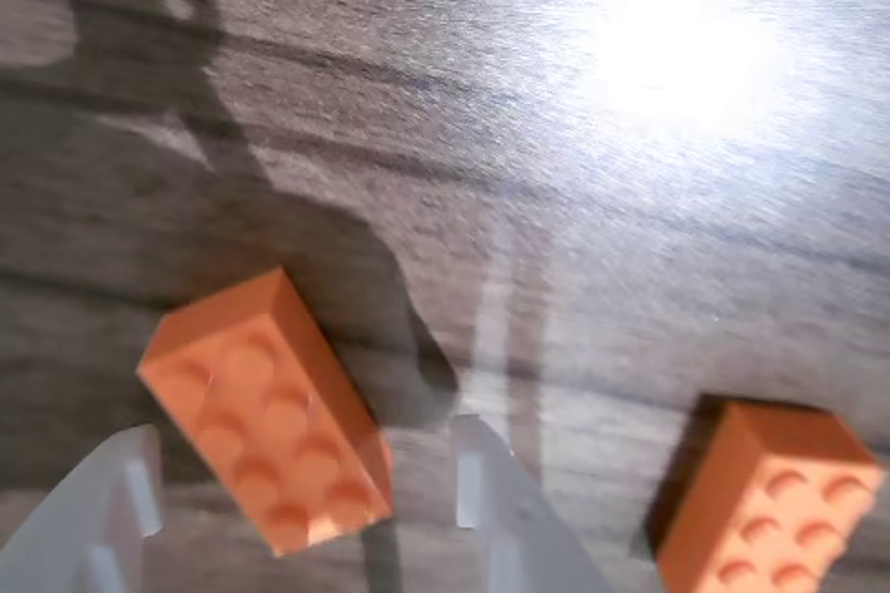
Input: How big is the orange lego block near (238, 364) along its longest side in cm? Roughly is fine. Digits only.
Output: 3
Input: Estimate the orange lego block near (238, 364)'s real width, not how big it looks in the image. [cm] Roughly is fine. Digits only.
Output: 2
Input: Report the depth value at the orange lego block near (238, 364). [cm] Roughly is fine. Digits only.
Output: 7
